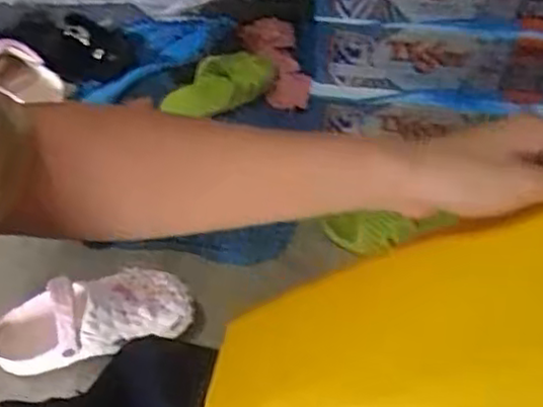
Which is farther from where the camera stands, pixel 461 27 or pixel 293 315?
pixel 461 27

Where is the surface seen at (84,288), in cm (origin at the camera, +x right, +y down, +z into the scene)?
(-23.9, 10.8, 89.4)

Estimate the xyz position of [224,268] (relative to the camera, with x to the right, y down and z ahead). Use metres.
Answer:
(-0.071, 0.098, 1.058)

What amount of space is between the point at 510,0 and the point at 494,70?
11.5 cm

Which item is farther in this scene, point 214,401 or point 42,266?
point 42,266

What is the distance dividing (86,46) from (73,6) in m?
0.108

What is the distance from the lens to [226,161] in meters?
0.419

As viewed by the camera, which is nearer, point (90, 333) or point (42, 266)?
point (90, 333)

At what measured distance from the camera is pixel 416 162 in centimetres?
43.4

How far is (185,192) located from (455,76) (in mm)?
738

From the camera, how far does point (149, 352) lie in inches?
17.08

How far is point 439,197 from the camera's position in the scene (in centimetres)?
43.9

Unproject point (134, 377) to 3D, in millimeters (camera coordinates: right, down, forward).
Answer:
(-84, 106, 432)

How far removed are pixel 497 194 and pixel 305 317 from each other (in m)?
0.141

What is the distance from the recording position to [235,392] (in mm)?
399

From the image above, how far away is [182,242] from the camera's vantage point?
41.19 inches

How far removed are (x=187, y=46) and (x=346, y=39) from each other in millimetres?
413

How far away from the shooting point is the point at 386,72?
1.069 metres

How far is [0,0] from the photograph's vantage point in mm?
1292

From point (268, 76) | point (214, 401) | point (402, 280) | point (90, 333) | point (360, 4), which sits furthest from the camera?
point (268, 76)

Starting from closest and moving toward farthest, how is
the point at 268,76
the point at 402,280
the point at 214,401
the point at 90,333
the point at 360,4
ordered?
the point at 214,401 → the point at 402,280 → the point at 90,333 → the point at 360,4 → the point at 268,76

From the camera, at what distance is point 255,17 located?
1.285 m

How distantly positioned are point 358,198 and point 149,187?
131 mm
